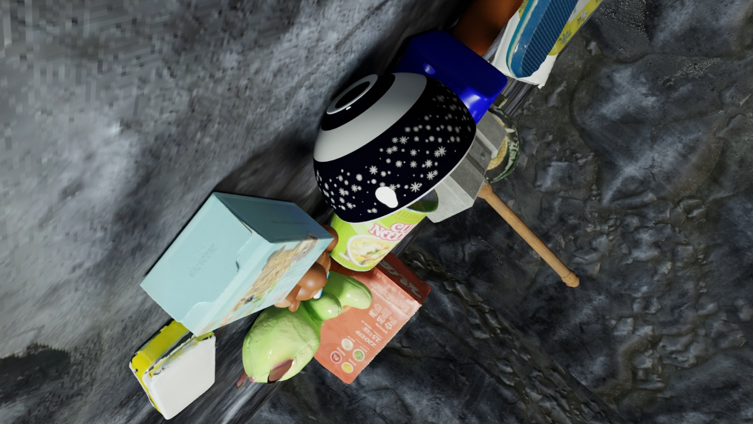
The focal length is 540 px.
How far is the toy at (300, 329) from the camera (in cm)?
74.9
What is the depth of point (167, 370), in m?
0.48
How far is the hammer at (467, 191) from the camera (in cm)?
77.3
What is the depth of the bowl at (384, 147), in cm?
37.9
